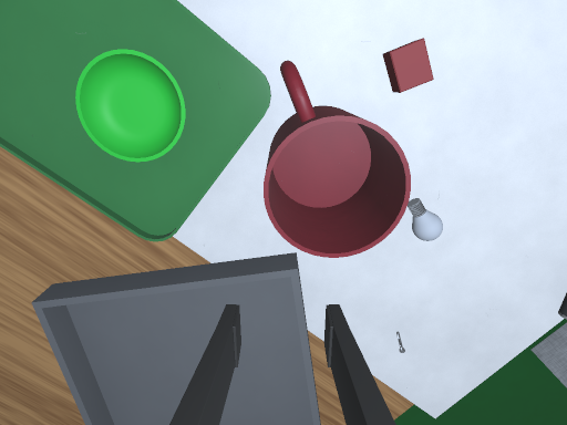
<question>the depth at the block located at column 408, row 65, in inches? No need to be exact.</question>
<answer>roughly 10 in</answer>
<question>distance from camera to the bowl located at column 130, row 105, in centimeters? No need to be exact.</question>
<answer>roughly 28 cm</answer>
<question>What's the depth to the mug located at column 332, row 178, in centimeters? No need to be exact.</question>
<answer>roughly 31 cm</answer>
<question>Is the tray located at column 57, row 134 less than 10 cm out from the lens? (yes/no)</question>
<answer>no</answer>
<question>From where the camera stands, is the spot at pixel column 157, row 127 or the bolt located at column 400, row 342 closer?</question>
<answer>the spot at pixel column 157, row 127</answer>
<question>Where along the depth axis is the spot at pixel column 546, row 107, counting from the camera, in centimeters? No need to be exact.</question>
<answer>roughly 29 cm</answer>
